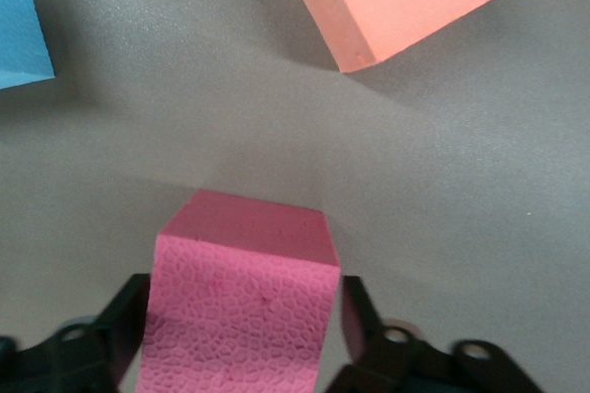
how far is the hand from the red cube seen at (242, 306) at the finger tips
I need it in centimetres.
4.1 cm
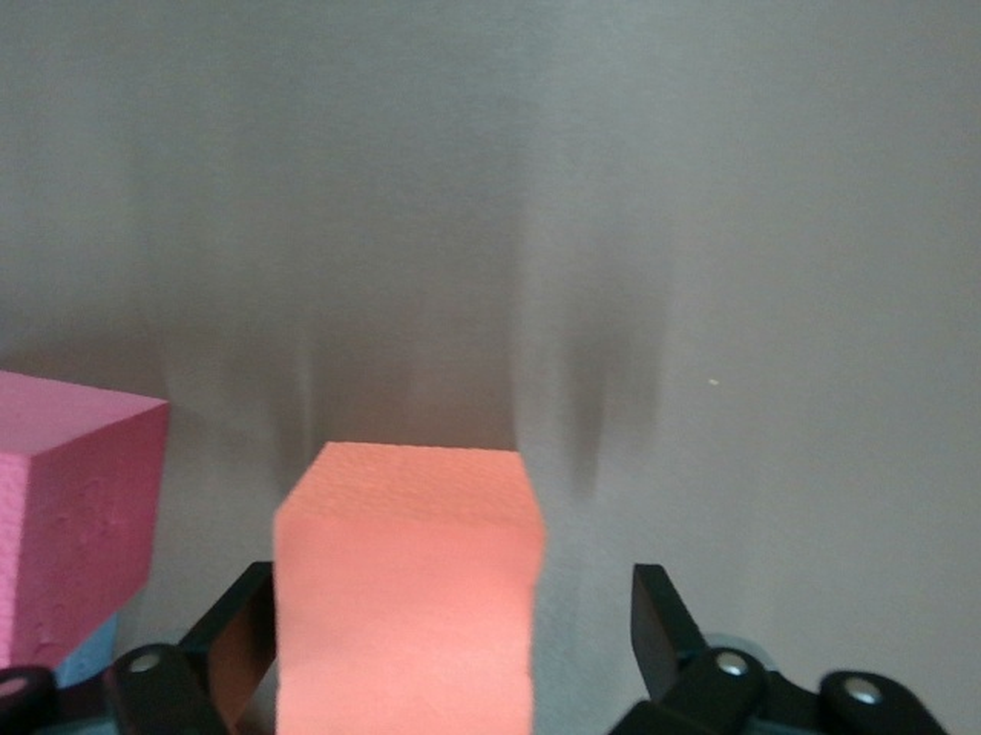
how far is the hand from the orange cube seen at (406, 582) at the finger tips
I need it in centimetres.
4.7 cm
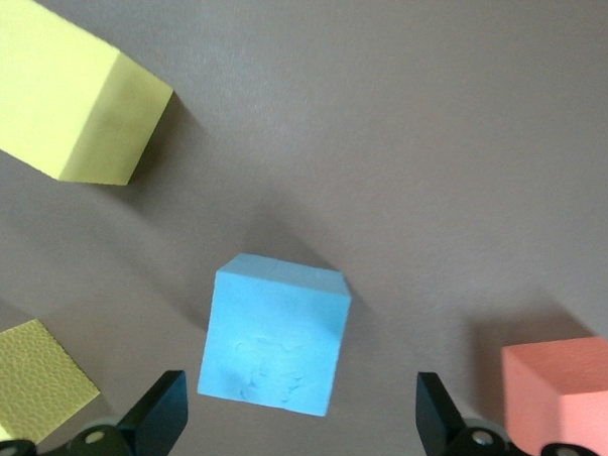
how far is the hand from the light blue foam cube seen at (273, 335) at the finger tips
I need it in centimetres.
2.8 cm
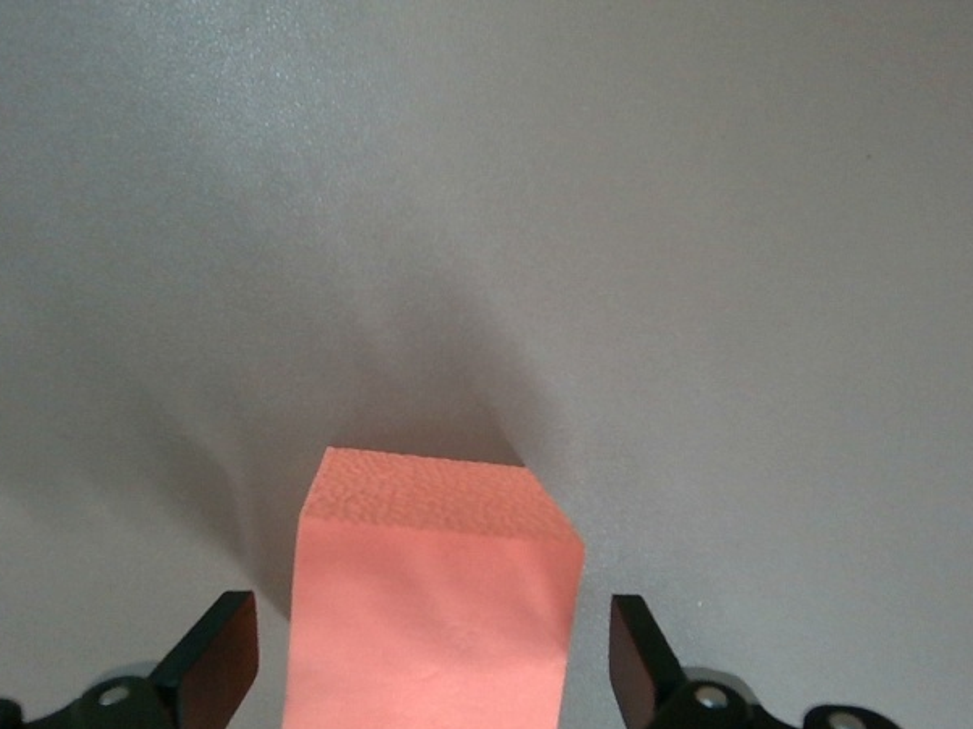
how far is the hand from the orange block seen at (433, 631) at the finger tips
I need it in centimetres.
3.7 cm
